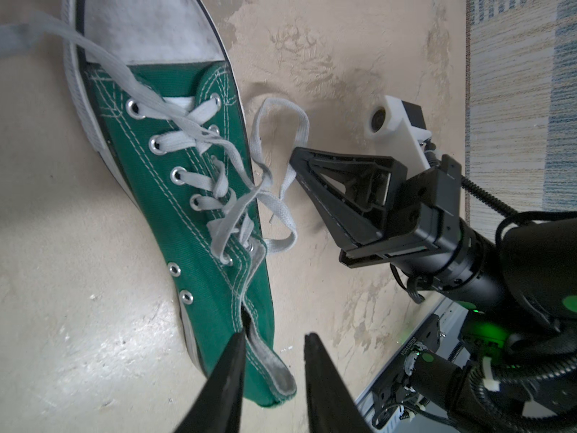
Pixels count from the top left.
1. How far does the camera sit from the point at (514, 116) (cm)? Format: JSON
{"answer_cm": 46.2}
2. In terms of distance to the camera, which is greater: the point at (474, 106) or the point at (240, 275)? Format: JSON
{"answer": "point at (474, 106)"}
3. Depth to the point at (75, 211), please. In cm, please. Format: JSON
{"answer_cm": 13.3}
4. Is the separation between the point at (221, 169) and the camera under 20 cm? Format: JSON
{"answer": true}
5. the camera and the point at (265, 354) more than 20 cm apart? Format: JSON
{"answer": false}
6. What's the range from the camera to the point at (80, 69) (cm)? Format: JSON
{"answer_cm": 10.4}
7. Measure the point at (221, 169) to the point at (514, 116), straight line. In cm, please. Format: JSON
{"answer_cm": 57.7}
